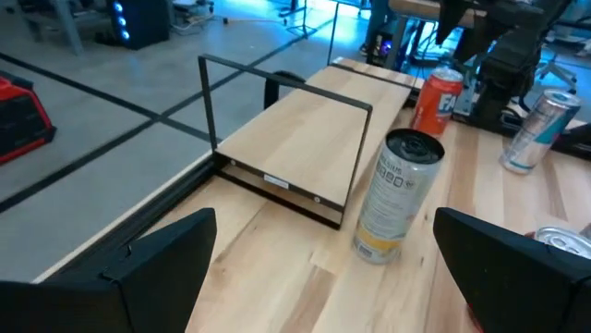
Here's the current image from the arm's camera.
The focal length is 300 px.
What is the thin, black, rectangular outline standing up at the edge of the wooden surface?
An open black frame

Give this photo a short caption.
Gripper view of a wooden workbench

I'm about to grab the tall silver can seen at (397, 193). How wide is it?
Probably around 5.1 centimeters.

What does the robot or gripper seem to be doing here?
It seems to be reaching toward a drink can on the table.

What's the distance from my viewpoint to the tall silver can seen at (397, 193)?
That's 27.9 centimeters.

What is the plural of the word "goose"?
Geese

